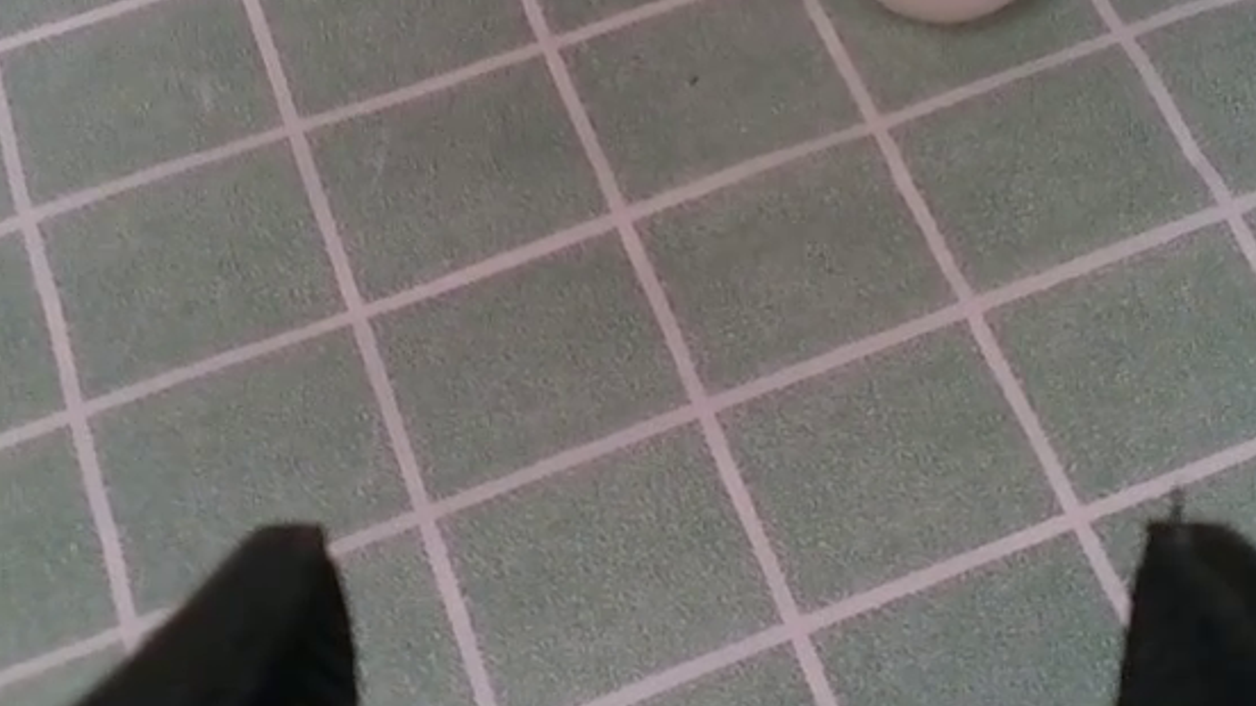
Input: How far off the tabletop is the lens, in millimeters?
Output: 309 mm
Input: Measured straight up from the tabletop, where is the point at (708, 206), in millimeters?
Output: 0 mm
